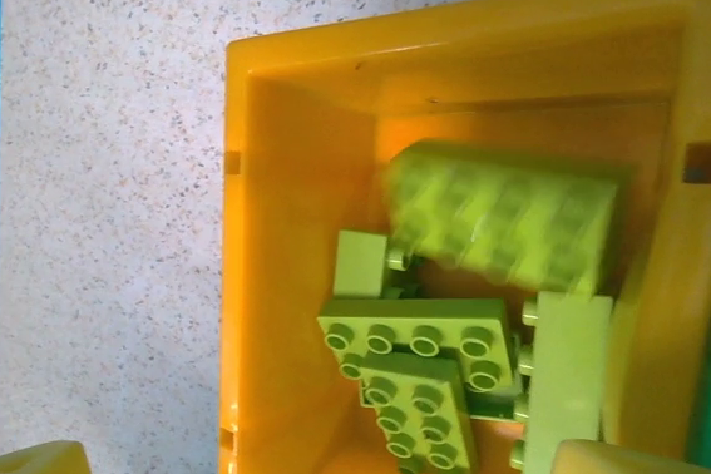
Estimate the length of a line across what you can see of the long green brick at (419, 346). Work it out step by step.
Actual span ≈ 6.2 cm
Edges: (329, 346), (512, 346)
Span in pixels = 512 − 329 = 183 px
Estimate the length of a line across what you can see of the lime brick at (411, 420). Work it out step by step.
Actual span ≈ 3.2 cm
Edges: (380, 427), (466, 409)
Span in pixels = √((466 − 380)² + (427 − 409)²) = 88 px
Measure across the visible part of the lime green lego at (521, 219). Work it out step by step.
Actual span ≈ 6.0 cm
Edges: (389, 201), (609, 232)
Span in pixels = √((609 − 389)² + (232 − 201)²) = 222 px
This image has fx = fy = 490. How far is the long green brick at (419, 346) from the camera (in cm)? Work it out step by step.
Distance from the camera = focal length × actual span / span in pixels = 490 × 6.2 / 183 = 16.6 cm
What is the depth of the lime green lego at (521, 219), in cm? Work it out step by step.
Distance from the camera = focal length × actual span / span in pixels = 490 × 6.0 / 222 = 13.2 cm
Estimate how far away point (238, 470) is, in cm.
16.4
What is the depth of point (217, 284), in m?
0.27
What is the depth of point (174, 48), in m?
0.27
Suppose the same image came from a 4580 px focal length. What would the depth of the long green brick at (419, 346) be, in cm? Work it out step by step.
Distance from the camera = focal length × actual span / span in pixels = 4580 × 6.2 / 183 = 155.2 cm
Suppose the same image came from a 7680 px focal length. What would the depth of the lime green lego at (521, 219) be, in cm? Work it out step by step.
Distance from the camera = focal length × actual span / span in pixels = 7680 × 6.0 / 222 = 207.6 cm
